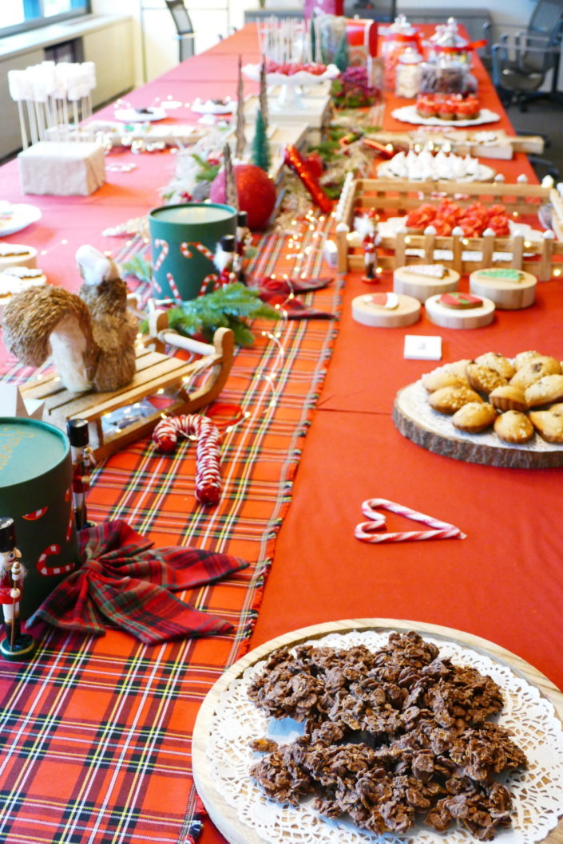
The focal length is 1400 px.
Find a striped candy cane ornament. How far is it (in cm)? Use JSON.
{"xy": [402, 535], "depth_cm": 185.6}
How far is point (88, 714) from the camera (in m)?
1.65
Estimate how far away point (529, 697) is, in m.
1.61
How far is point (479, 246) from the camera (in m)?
2.55
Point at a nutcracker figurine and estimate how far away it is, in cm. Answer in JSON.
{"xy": [81, 468], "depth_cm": 176.3}
